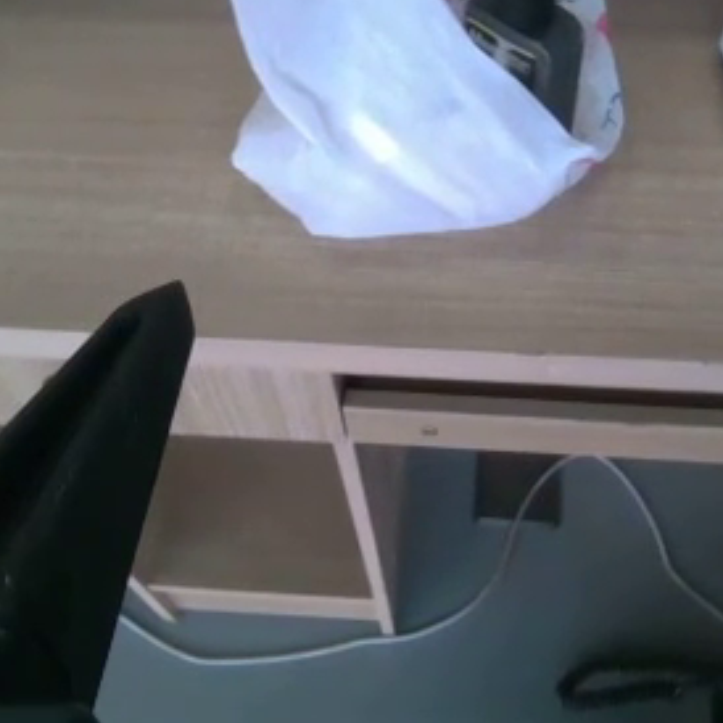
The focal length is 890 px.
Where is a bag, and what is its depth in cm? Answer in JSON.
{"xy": [399, 141], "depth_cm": 45.2}
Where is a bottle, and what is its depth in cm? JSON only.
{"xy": [523, 27], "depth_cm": 44.2}
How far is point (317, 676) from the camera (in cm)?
102.9
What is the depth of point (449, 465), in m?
1.18
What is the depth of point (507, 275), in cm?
47.8
